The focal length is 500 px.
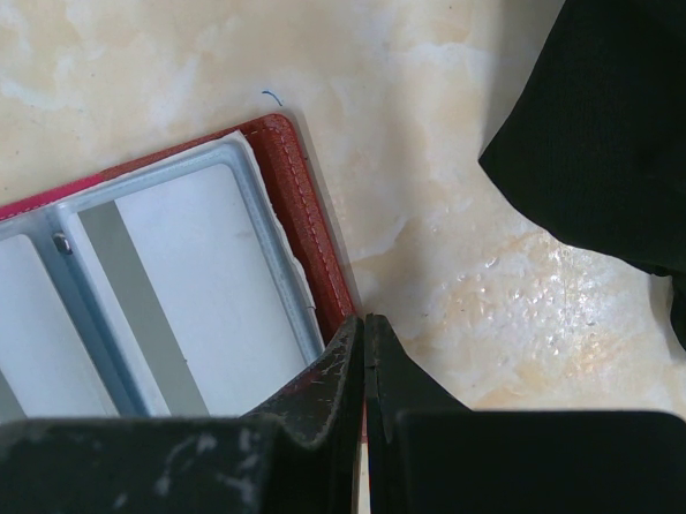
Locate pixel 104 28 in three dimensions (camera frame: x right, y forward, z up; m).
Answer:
(-0.067, 0.145, 0.065)

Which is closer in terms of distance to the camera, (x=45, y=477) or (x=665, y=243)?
(x=45, y=477)

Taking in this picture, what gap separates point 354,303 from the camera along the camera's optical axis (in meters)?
0.153

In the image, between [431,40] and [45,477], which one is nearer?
[45,477]

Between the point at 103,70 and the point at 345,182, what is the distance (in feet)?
0.253

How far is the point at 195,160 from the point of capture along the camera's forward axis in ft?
0.466

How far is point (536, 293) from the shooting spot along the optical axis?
0.468 ft

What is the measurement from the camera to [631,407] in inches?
5.76

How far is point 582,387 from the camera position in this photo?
147 mm

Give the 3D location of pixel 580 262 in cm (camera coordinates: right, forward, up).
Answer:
(6.8, 13.8, -0.2)

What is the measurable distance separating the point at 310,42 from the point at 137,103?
0.054 metres

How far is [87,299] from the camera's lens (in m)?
0.157

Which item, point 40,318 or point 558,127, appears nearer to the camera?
point 558,127

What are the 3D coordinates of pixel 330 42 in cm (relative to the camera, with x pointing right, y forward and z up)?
(-0.3, 13.5, 5.8)

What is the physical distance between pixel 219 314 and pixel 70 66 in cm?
8.4

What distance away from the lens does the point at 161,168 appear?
14.4cm

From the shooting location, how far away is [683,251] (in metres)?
0.109

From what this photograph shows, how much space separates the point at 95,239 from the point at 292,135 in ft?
0.218

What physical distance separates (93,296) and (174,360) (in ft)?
0.102

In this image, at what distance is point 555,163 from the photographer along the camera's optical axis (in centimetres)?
11.5

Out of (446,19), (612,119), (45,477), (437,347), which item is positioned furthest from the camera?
(437,347)

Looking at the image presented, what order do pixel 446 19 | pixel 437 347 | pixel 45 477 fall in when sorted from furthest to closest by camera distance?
1. pixel 437 347
2. pixel 446 19
3. pixel 45 477

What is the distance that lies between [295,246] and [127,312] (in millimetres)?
56
